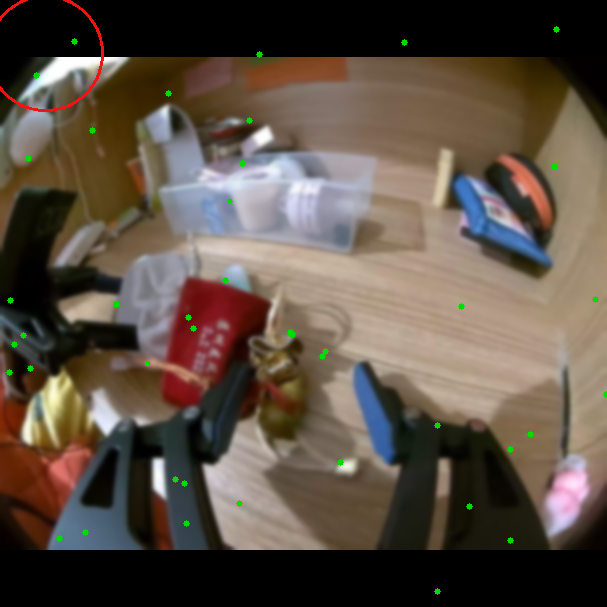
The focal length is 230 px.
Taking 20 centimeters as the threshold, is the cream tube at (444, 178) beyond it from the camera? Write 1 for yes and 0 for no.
1

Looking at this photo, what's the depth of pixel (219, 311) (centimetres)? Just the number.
11.7

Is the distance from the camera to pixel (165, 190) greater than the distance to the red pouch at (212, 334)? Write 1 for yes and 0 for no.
1

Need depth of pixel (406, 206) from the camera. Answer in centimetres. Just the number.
31.3

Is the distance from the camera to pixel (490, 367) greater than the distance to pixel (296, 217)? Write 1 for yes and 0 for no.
0

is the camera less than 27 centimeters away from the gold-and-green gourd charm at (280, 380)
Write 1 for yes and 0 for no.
1

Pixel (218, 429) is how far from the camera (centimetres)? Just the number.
6.7

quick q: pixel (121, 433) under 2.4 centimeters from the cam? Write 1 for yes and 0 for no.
0

